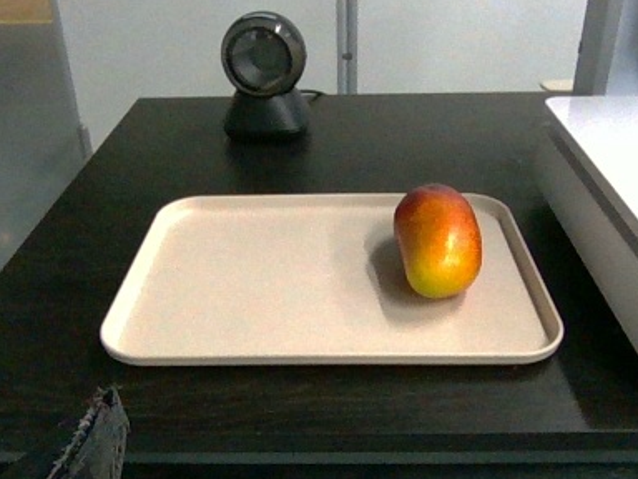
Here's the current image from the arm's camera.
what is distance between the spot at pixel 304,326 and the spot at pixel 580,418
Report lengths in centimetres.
18.1 centimetres.
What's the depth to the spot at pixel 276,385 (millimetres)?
410 millimetres.
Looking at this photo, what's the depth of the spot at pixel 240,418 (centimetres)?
38.9 centimetres.
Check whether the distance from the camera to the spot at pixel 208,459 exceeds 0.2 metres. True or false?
True.
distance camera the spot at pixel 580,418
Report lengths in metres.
0.375 metres.
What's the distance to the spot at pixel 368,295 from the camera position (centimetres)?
47.9 centimetres.
